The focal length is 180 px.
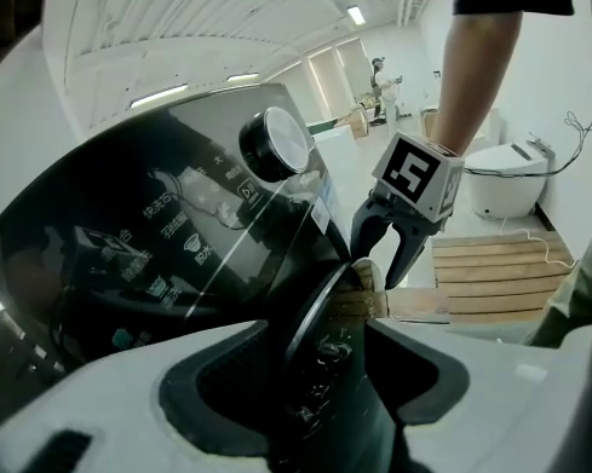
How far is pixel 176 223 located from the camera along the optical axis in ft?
0.278

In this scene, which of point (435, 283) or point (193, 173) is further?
point (435, 283)

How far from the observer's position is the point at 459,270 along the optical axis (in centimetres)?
83.5

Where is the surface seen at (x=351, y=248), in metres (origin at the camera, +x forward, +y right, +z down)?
(0.279, 0.088, 0.020)

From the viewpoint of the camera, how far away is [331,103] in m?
4.549

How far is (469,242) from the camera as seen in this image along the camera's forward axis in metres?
0.921

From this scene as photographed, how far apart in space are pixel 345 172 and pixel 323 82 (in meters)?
3.692

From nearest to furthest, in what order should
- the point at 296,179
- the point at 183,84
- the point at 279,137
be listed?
the point at 279,137 < the point at 296,179 < the point at 183,84

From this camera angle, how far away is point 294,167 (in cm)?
15.2

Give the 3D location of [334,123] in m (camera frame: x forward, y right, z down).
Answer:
(4.406, 0.993, -3.086)

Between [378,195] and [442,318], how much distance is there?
80.7cm

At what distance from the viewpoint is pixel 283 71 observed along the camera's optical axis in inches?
175.15

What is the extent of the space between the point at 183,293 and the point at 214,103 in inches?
4.82

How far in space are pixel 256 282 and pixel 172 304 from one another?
0.055m

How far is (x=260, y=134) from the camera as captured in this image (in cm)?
13.0

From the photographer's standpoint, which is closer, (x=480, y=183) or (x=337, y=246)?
(x=337, y=246)

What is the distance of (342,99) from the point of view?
434.3cm

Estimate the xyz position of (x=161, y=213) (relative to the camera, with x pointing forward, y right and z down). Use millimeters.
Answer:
(79, -65, -11)

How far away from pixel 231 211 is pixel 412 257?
0.216 meters

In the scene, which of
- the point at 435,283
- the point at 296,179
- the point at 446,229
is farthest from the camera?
the point at 446,229

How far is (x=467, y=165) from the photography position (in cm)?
97.3

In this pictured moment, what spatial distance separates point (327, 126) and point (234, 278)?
17.694 ft

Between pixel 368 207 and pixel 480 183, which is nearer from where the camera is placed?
pixel 368 207
